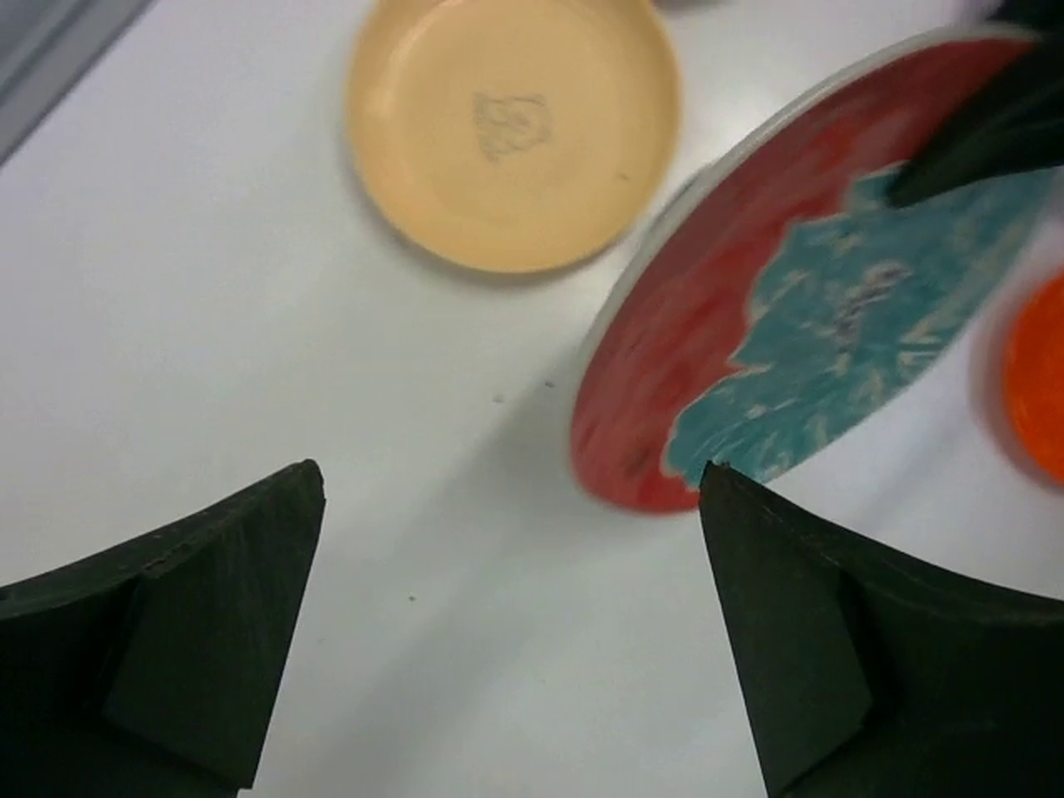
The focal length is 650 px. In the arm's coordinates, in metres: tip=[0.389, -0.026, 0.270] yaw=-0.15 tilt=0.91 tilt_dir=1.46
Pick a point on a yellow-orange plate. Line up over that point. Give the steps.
Yellow-orange plate: at (514, 125)
Where the gripper would land: (548, 443)
Offset right in the picture ≈ -0.019 m
Offset up in the picture ≈ 0.197 m
Picture right, in the arm's axes = (cos(yaw), sin(yaw)) = (cos(-0.15), sin(-0.15)) = (0.989, -0.149)
Picture up, in the arm's axes = (-sin(yaw), cos(yaw)) = (0.149, 0.989)
Move = offset right × picture right + offset up × picture up = -0.019 × (0.989, -0.149) + 0.197 × (0.149, 0.989) = (0.011, 0.198) m
Target = tip + move = (0.389, -0.026) + (0.011, 0.198) = (0.400, 0.172) m
Length of the move = √(0.011² + 0.198²) = 0.198 m
Lined up before the move (within 0.02 m)? 0.198 ≥ 0.02, so no
